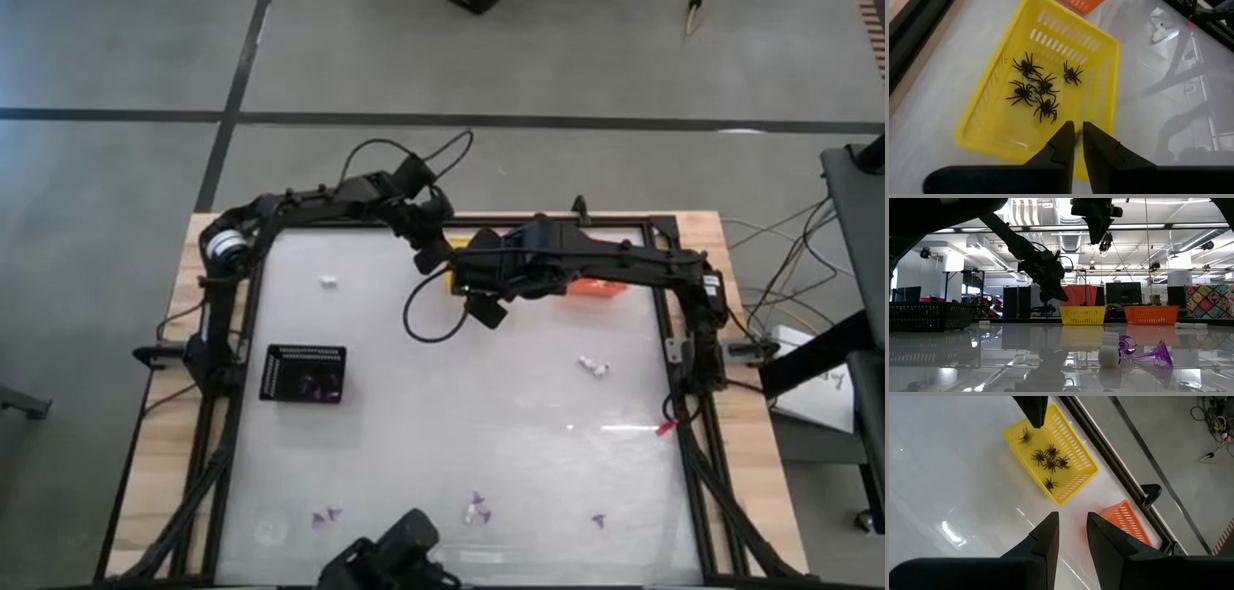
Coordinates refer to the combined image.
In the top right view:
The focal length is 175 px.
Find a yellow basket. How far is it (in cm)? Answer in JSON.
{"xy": [1067, 27], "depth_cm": 18.8}
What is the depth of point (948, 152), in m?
0.140
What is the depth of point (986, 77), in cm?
11.9
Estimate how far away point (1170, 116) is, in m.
0.286
